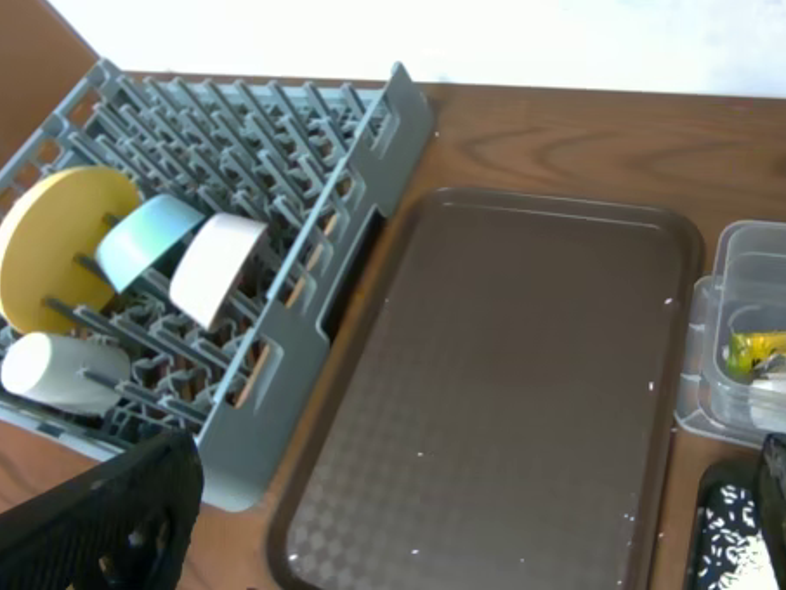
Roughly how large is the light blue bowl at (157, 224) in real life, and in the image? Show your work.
True span ~ 10.2 cm
Opposite edges: (104, 271), (183, 201)
Span in pixels = sqrt((183 - 104)**2 + (271 - 201)**2) = 106 px
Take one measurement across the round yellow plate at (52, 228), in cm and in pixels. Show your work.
True span ~ 16.6 cm
Opposite edges: (35, 330), (82, 167)
Span in pixels = sqrt((82 - 35)**2 + (330 - 167)**2) = 170 px
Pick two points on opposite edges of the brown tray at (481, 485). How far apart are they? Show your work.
True span ~ 29.0 cm
Opposite edges: (347, 376), (671, 431)
Span in pixels = sqrt((671 - 347)**2 + (431 - 376)**2) = 329 px
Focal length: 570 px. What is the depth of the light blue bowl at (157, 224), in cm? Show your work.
Depth = focal length * true span / span in pixels = 570 * 10.2 / 106 = 54.8 cm
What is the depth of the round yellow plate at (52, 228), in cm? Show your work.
Depth = focal length * true span / span in pixels = 570 * 16.6 / 170 = 55.7 cm
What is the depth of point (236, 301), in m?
0.516
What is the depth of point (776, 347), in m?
0.424
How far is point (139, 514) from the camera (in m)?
0.080
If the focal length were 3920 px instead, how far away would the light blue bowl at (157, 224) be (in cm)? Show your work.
Depth = focal length * true span / span in pixels = 3920 * 10.2 / 106 = 377.2 cm
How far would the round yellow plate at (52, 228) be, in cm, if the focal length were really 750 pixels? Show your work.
Depth = focal length * true span / span in pixels = 750 * 16.6 / 170 = 73.2 cm
